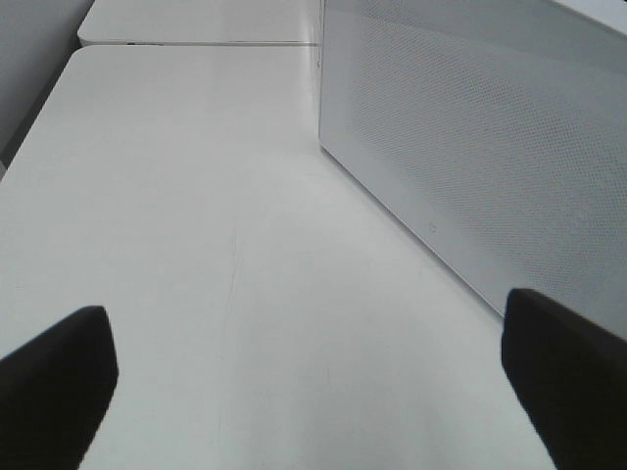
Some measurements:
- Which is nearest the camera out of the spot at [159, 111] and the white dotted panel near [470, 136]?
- the white dotted panel near [470, 136]
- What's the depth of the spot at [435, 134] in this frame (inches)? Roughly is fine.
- roughly 15in
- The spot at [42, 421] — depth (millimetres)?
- roughly 91mm
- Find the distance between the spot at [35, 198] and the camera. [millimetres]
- roughly 489mm
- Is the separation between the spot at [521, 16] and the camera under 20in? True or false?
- true
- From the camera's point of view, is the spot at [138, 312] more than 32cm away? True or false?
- true
